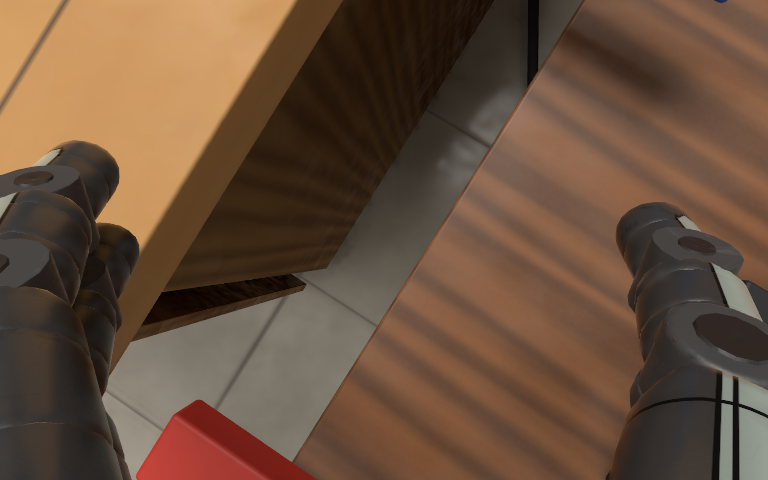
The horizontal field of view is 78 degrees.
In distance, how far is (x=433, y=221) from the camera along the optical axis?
1005 millimetres

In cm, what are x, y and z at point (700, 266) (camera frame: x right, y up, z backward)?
(6.5, -0.5, -9.7)

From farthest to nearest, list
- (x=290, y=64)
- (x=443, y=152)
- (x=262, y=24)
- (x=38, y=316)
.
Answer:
(x=443, y=152) → (x=290, y=64) → (x=262, y=24) → (x=38, y=316)

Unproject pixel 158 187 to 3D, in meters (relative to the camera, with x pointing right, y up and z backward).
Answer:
(-0.094, 0.022, -0.197)

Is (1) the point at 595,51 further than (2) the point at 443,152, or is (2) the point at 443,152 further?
(2) the point at 443,152

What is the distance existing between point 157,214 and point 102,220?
2.4cm

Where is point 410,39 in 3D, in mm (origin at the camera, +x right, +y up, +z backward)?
(32, 243, -570)

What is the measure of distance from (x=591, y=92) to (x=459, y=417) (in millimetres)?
167

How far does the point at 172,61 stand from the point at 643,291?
195 millimetres

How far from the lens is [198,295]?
21.06 inches

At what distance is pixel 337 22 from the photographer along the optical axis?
0.363 meters

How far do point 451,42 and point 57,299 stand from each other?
0.832 m

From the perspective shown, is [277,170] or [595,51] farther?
[277,170]

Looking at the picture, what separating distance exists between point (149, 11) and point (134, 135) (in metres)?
0.053

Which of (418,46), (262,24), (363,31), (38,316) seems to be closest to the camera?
(38,316)

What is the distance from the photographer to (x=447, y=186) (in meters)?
1.005

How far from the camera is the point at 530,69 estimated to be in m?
0.963

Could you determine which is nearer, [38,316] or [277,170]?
[38,316]

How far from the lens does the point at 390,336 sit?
8.95 inches

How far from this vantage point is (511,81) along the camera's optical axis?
100.2 centimetres

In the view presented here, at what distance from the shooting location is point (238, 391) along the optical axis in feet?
3.366

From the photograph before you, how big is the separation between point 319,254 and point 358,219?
0.219 meters

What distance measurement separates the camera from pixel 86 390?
0.184 ft
